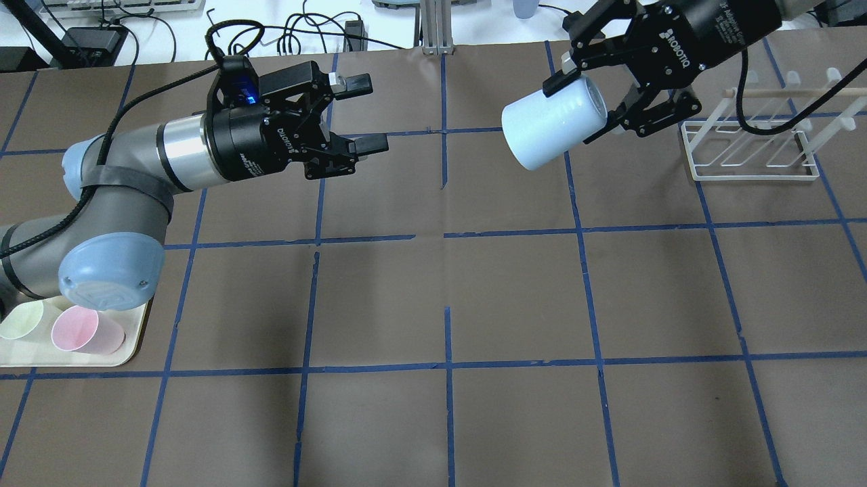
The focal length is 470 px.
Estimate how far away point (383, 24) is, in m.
1.231
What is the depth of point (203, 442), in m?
0.759
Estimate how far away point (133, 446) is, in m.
0.762
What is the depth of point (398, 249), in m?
0.875
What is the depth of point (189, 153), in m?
0.472
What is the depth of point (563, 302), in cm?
82.0
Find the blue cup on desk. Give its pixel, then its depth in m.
(523, 9), 1.177 m
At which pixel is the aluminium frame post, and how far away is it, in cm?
(436, 15), 97.1 cm
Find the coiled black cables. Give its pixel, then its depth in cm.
(347, 26), 121.3 cm
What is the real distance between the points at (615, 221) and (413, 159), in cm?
40.7
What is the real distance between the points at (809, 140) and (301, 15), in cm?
117.3
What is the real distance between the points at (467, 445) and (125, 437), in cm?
55.3
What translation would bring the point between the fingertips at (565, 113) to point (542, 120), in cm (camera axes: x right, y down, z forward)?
-2.8, 1.3, -2.4
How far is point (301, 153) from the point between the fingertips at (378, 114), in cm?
9.4
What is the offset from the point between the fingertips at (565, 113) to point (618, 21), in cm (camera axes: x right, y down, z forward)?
2.1, -5.4, -8.3
